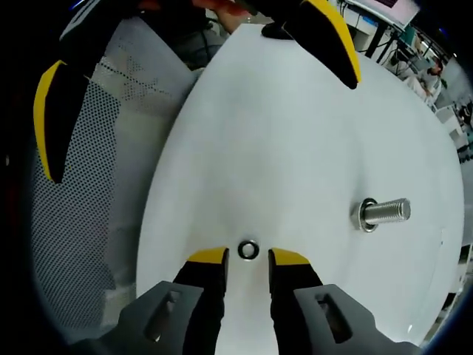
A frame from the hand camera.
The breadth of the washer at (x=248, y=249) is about 19 mm.
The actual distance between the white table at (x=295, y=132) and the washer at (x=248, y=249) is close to 127 mm.
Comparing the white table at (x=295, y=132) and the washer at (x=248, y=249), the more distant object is the white table.
